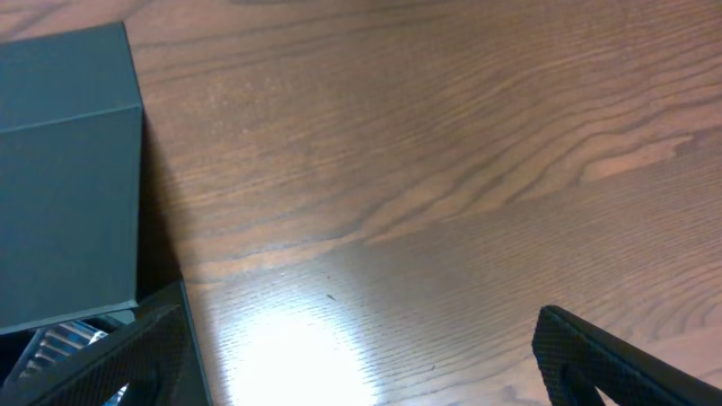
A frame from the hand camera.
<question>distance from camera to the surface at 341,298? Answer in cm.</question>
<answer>35.7 centimeters</answer>
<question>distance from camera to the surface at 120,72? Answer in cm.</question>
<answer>33.5 centimeters</answer>
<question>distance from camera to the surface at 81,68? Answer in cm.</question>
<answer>33.3 centimeters</answer>
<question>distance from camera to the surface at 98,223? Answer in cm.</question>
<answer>29.3 centimeters</answer>
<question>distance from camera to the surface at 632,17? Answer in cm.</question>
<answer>35.8 centimeters</answer>
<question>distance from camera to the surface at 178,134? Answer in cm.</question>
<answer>34.2 centimeters</answer>
